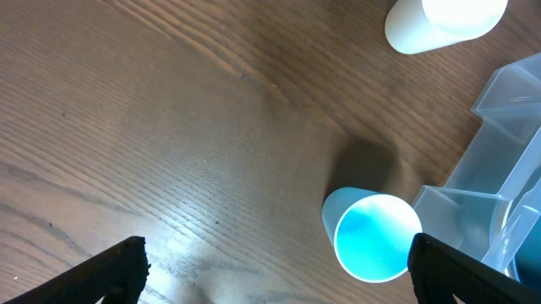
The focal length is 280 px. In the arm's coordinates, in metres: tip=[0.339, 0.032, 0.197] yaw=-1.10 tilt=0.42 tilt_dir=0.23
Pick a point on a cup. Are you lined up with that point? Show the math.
Cup: at (428, 24)
Spot straight below the gripper: (251, 173)
Offset right in the image ≈ 0.143 m
Offset up in the image ≈ 0.133 m
Image right, in the arm's axes = (cos(yaw), sin(yaw)) = (cos(-1.10), sin(-1.10)) = (0.454, -0.891)
Image up, in the arm's axes = (-sin(yaw), cos(yaw)) = (0.891, 0.454)
Move = offset right × image right + offset up × image up = 0.143 × (0.454, -0.891) + 0.133 × (0.891, 0.454) = (0.183, -0.067) m
New position = tip + move = (0.339, 0.032) + (0.183, -0.067) = (0.522, -0.035) m
Length of the move = √(0.183² + (-0.067)²) = 0.195 m
Lined up (within 0.02 m)? 0.195 ≥ 0.02, so no
